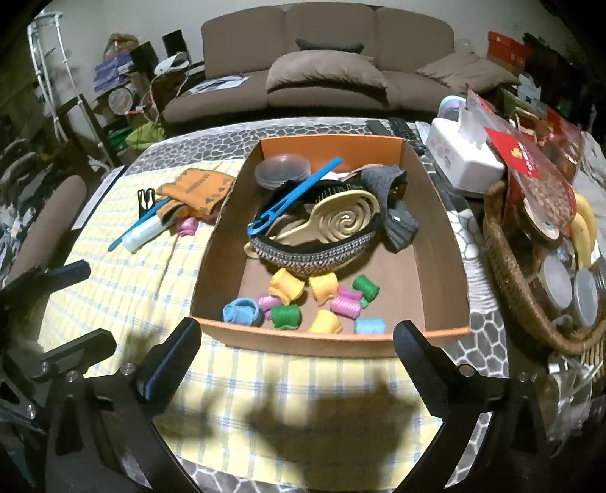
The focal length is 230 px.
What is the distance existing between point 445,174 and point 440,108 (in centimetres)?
27.0

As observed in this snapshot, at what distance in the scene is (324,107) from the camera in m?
0.897

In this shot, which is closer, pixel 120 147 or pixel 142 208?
pixel 142 208

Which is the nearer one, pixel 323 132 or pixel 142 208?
pixel 142 208

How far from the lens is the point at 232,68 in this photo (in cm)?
117.4

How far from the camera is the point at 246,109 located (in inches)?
37.34

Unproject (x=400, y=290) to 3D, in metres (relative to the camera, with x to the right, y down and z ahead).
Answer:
(0.128, 0.048, 0.270)

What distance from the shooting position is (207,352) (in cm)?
24.8

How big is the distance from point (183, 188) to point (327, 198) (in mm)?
249

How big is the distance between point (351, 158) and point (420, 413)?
0.372 metres

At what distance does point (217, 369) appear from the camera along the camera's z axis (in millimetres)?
235

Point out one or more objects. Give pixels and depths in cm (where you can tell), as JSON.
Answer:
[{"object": "orange cardboard box", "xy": [303, 345]}, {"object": "white tissue box", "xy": [466, 159], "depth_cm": 29.9}, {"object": "gold brush", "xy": [341, 220], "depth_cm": 28.4}, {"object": "blue comb", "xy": [295, 193], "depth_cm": 28.8}, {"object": "brown sofa", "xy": [329, 76], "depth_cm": 77.0}, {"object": "wicker basket", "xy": [503, 265]}]

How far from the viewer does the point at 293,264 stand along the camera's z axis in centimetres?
24.6

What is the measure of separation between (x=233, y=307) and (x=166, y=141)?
682 millimetres

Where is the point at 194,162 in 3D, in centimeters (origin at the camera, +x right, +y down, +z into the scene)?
(-25.2, -21.9, 50.2)

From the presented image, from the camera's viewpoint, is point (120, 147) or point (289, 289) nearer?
point (289, 289)

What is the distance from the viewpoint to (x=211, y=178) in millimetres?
368

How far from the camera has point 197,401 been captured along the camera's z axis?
8.27 inches
